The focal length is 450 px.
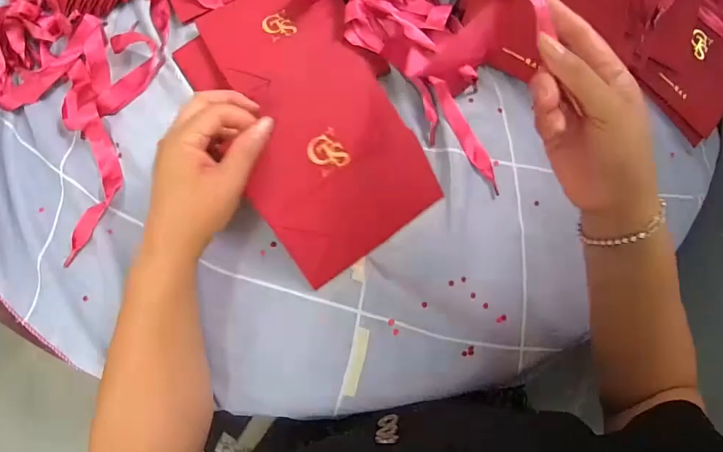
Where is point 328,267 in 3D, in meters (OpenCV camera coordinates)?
(-0.027, 0.034, 0.368)

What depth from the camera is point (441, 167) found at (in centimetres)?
39.6

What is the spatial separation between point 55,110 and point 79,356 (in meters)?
0.253

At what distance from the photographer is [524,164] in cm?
41.5

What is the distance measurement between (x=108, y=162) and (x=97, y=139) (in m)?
0.026

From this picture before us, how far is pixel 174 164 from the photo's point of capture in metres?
0.292

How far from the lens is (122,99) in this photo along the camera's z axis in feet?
1.229

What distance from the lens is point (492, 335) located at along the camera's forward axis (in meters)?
0.374

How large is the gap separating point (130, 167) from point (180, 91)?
8.7cm

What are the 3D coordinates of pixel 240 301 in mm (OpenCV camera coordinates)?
(-100, 63, 360)

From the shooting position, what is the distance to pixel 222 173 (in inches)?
11.74

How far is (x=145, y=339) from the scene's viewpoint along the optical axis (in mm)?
283

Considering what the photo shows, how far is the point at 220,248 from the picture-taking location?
0.364m

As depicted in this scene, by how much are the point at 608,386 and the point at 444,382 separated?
147 millimetres

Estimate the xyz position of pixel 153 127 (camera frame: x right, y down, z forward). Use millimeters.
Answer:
(-192, -95, 383)

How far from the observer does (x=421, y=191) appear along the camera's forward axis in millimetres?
383
